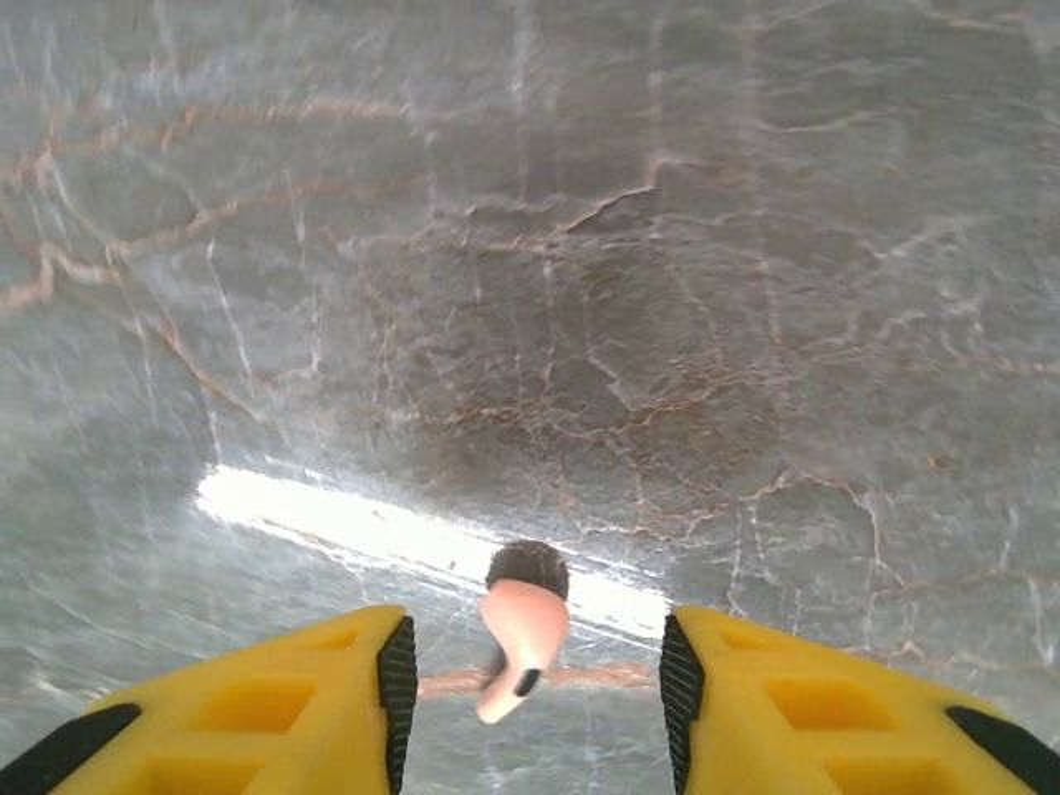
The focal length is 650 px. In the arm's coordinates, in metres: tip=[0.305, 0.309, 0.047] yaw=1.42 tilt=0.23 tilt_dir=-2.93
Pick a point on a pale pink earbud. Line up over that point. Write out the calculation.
Pale pink earbud: pixel (527, 620)
Where the gripper would land: (551, 542)
Offset right in the image ≈ -0.004 m
Offset up in the image ≈ -0.011 m
Image right, in the arm's axes = (cos(yaw), sin(yaw)) = (cos(1.42), sin(1.42)) = (0.150, 0.989)
Image up, in the arm's axes = (-sin(yaw), cos(yaw)) = (-0.989, 0.150)
Move = offset right × image right + offset up × image up = -0.004 × (0.150, 0.989) + (-0.011) × (-0.989, 0.150) = (0.010, -0.006) m
New position = tip + move = (0.305, 0.309) + (0.010, -0.006) = (0.315, 0.303) m
Distance to move = √(0.010² + (-0.006)²) = 0.012 m
Lined up already (within 0.02 m)? 0.012 < 0.02, so yes
